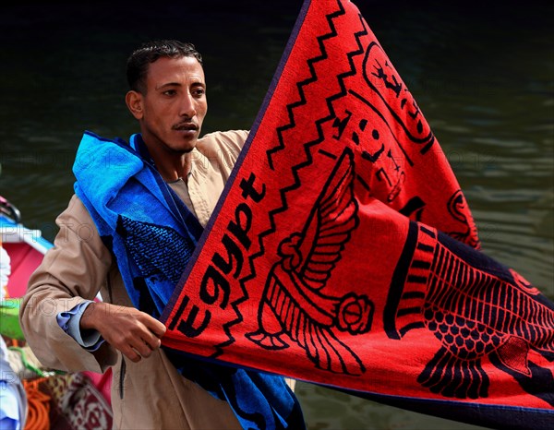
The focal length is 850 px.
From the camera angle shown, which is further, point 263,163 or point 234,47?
point 234,47

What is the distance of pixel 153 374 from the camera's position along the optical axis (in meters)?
2.34

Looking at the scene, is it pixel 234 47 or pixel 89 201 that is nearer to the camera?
pixel 89 201

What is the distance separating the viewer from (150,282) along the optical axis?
2244 mm

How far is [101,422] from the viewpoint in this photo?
13.3 feet

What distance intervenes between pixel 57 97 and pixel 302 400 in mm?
6088

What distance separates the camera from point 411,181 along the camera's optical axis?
8.39ft

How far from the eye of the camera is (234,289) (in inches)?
88.1

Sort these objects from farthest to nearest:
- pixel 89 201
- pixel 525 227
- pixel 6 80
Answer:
pixel 6 80 → pixel 525 227 → pixel 89 201

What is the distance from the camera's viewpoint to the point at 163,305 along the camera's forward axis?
7.39 ft

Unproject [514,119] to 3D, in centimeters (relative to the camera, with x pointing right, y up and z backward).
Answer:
(248, 100, -892)

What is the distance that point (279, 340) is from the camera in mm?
2244

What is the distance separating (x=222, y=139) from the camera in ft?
8.45

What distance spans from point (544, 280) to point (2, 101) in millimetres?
6494

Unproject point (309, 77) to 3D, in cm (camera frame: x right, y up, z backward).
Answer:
(9, 38, -237)

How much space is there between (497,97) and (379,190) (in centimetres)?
748

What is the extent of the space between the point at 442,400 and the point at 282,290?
59 cm

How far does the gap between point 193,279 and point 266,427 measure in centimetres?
53

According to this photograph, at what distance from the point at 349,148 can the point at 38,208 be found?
537 centimetres

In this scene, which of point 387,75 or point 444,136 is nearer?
point 387,75

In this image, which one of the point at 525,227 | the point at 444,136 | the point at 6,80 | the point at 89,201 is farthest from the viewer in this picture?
the point at 6,80

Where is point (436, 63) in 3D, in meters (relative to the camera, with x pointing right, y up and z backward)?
(1.97, 1.88, -10.58)

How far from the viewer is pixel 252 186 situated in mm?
2281
